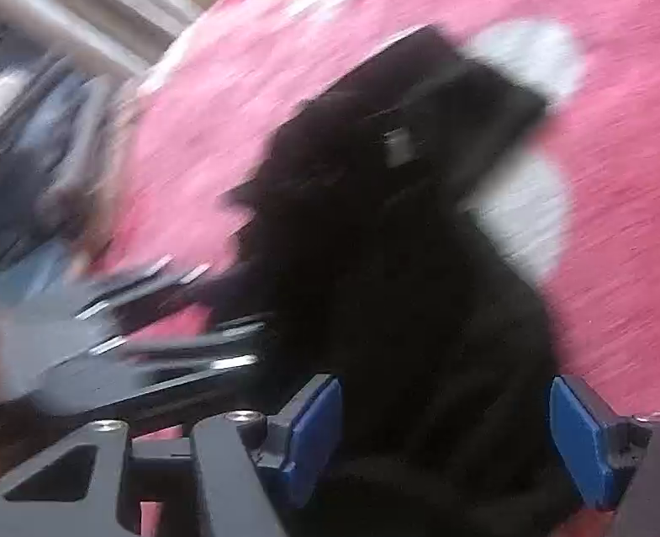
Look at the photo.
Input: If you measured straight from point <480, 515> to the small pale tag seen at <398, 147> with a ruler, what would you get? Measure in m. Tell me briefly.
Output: It comes to 0.185m.
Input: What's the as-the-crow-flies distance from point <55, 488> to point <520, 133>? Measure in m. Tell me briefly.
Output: roughly 0.251m
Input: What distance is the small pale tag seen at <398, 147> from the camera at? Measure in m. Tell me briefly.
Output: The camera is 0.307m from the small pale tag seen at <398, 147>.
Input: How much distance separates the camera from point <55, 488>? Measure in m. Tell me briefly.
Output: Roughly 0.082m.
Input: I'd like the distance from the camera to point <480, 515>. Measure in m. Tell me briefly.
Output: It's roughly 0.187m from the lens.
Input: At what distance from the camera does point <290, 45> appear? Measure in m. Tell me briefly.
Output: It's roughly 0.518m from the lens.
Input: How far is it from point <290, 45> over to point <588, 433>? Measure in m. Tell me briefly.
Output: About 0.481m apart.
